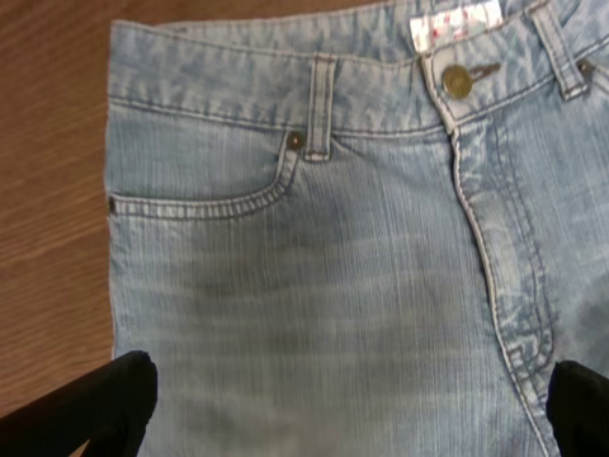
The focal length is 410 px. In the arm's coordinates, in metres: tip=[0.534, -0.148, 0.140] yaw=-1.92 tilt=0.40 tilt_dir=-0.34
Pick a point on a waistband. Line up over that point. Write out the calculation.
Waistband: pixel (222, 70)
Spot straight below the gripper: (354, 273)
Offset right in the picture: about -0.077 m
Offset up in the picture: about 0.115 m
Picture right, in the arm's axes = (cos(yaw), sin(yaw)) = (cos(-1.92), sin(-1.92)) = (-0.342, -0.940)
Picture up, in the arm's axes = (-sin(yaw), cos(yaw)) = (0.940, -0.342)
Move = offset right * picture right + offset up * picture up = -0.077 * (-0.342, -0.940) + 0.115 * (0.940, -0.342) = (0.134, 0.033) m
New position = tip + move = (0.534, -0.148) + (0.134, 0.033) = (0.668, -0.115) m
Distance to move = sqrt(0.134^2 + 0.033^2) = 0.138 m
Lined up to begin with (within 0.02 m)? 0.138 >= 0.02, so no
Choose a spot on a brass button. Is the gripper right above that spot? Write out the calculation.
Brass button: pixel (457, 78)
Spot straight below the gripper: (354, 273)
Offset right in the picture: about 0.055 m
Offset up in the picture: about 0.109 m
Picture right, in the arm's axes = (cos(yaw), sin(yaw)) = (cos(-1.92), sin(-1.92)) = (-0.342, -0.940)
Picture up, in the arm's axes = (-sin(yaw), cos(yaw)) = (0.940, -0.342)
Move = offset right * picture right + offset up * picture up = 0.055 * (-0.342, -0.940) + 0.109 * (0.940, -0.342) = (0.084, -0.089) m
New position = tip + move = (0.534, -0.148) + (0.084, -0.089) = (0.618, -0.237) m
Distance to move = sqrt(0.084^2 + (-0.089)^2) = 0.122 m
Lined up (within 0.02 m)? 0.122 >= 0.02, so no
